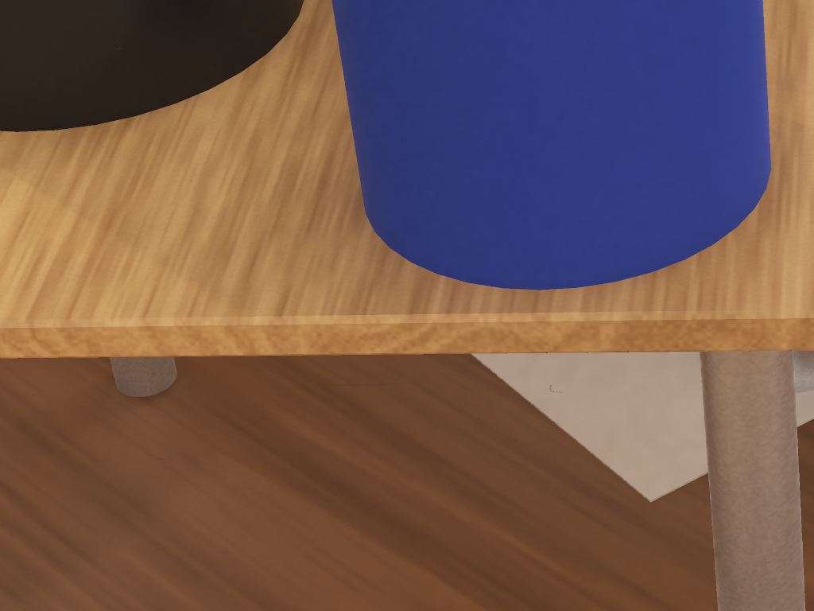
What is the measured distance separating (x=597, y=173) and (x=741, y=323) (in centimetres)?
3.3

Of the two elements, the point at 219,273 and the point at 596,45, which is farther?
the point at 219,273

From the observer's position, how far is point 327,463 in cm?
60.7

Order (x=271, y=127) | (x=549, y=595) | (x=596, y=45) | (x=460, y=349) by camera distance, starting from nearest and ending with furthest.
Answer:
(x=596, y=45), (x=460, y=349), (x=271, y=127), (x=549, y=595)

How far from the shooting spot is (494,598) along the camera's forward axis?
0.560 meters

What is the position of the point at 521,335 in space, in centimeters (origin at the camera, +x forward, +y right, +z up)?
(40.9, 1.8, -0.5)

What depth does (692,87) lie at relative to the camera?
39.9cm

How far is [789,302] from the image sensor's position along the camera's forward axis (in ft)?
1.315

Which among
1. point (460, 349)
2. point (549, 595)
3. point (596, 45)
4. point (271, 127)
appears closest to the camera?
point (596, 45)

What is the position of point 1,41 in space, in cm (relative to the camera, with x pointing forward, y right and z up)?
(46.5, -7.4, 4.8)

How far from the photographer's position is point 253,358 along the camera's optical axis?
0.646 metres

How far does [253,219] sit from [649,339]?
77 mm

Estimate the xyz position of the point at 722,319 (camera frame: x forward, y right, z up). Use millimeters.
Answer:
(401, 50, -2)

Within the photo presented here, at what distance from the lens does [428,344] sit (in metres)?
0.413

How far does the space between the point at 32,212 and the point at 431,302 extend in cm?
8.2

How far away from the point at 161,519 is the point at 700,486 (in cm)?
12.6

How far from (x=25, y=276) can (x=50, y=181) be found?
0.030 m

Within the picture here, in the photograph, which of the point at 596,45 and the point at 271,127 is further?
the point at 271,127

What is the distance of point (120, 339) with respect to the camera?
0.422 m

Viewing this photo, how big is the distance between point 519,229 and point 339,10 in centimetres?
4.6

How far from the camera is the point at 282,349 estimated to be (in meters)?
0.418

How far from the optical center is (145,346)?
1.385ft
